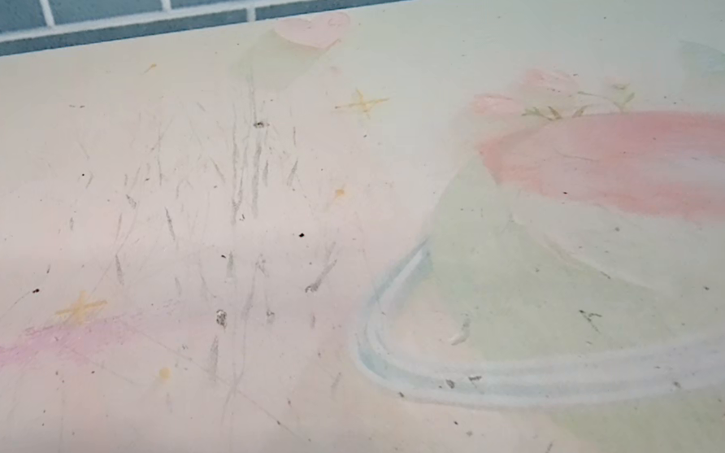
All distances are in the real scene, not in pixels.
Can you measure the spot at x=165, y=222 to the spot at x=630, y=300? ~20.0 cm
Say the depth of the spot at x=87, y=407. ~19.1 cm
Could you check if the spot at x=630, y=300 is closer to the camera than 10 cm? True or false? false
